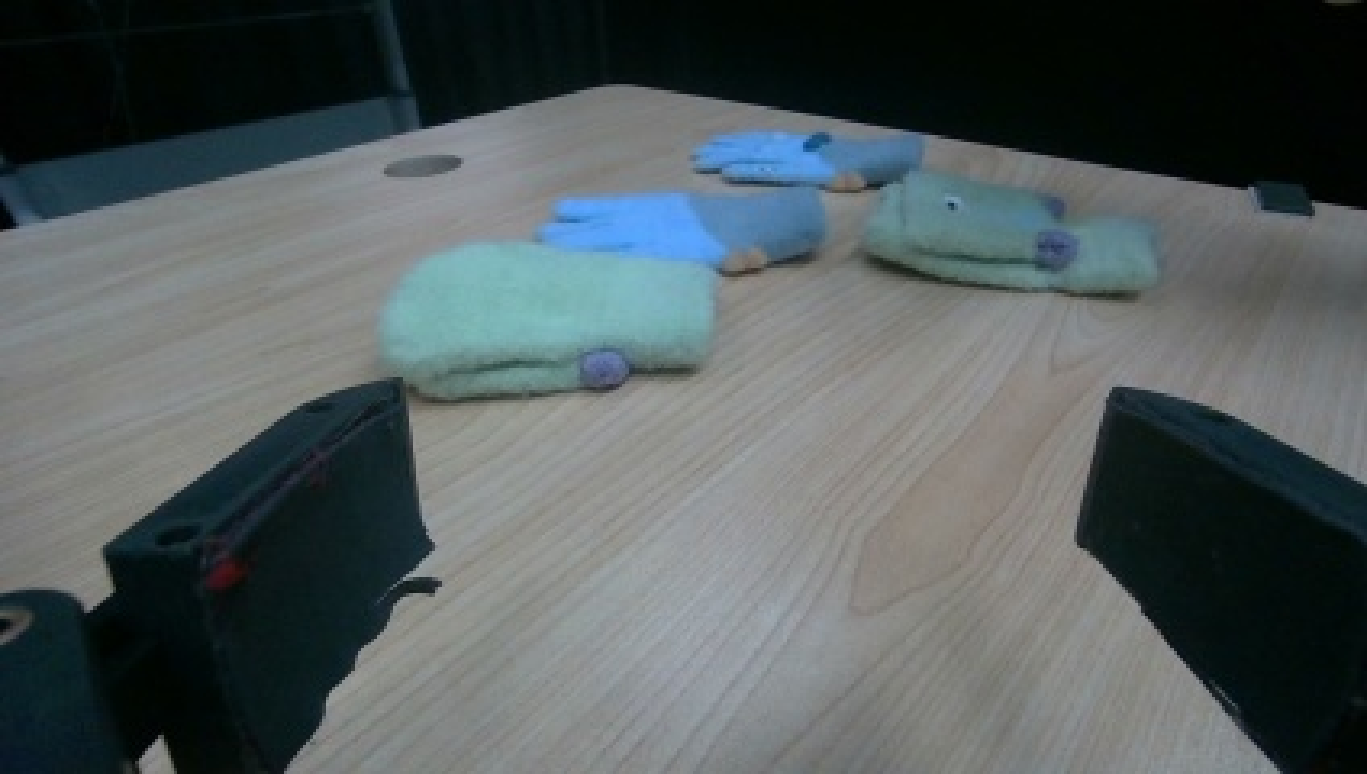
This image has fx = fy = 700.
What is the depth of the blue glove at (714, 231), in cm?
32.0
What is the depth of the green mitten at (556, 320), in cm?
22.8
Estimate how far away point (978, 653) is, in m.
0.147
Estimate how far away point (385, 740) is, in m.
0.135
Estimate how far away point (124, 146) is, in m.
1.453
